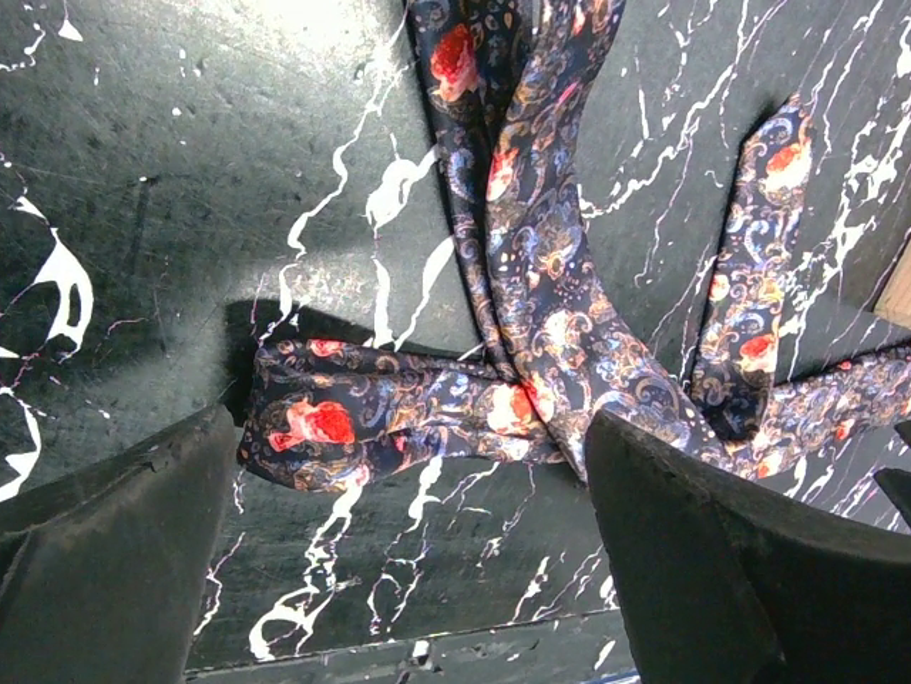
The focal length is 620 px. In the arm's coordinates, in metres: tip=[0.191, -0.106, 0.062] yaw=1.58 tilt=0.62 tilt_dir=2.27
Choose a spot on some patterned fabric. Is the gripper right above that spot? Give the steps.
Patterned fabric: at (359, 409)
Going straight down, the gripper lands at: (367, 377)
Offset right in the image: about -0.004 m
Offset up in the image: about -0.007 m
Image right, in the arm's axes = (cos(yaw), sin(yaw)) = (cos(1.58), sin(1.58)) = (-0.009, 1.000)
Image up, in the arm's axes = (-sin(yaw), cos(yaw)) = (-1.000, -0.009)
Move = offset right * image right + offset up * image up = -0.004 * (-0.009, 1.000) + (-0.007) * (-1.000, -0.009) = (0.007, -0.004) m
Goal = tip + move = (0.191, -0.106) + (0.007, -0.004) = (0.198, -0.110) m
Distance to move = sqrt(0.007^2 + (-0.004)^2) = 0.008 m
Lined up (within 0.02 m)? 0.008 < 0.02, so yes
